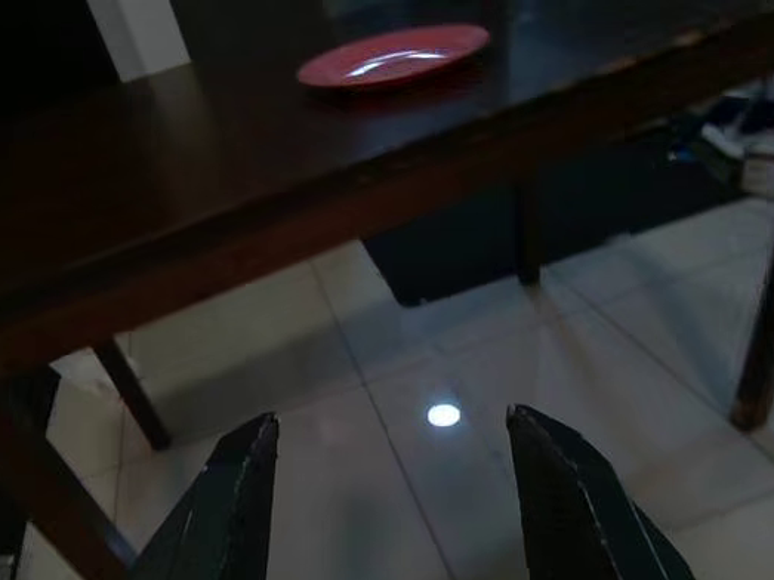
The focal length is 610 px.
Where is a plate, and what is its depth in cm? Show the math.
Pixel: (391, 58)
Endpoints: (298, 78), (489, 37)
Apparent size = √((489 − 298)² + (78 − 37)²) = 195 px
True size ≈ 19.2 cm
Distance from the camera = focal length × true size / apparent size = 610 × 19.2 / 195 = 60.1 cm
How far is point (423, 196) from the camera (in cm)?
47.3
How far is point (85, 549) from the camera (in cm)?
55.2
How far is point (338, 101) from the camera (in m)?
0.570
